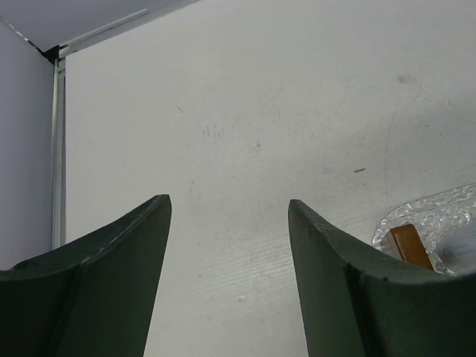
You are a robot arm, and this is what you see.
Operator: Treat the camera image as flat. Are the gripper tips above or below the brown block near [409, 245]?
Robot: Above
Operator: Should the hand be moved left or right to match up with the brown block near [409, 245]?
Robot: Right
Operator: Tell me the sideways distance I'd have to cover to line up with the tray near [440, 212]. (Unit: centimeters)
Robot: Right: 20.9 centimeters
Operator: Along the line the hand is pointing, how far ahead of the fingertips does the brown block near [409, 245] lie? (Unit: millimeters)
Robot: 35 millimeters
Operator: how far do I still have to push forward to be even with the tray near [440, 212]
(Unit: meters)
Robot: 0.095 meters
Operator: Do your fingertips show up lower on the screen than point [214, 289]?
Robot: No
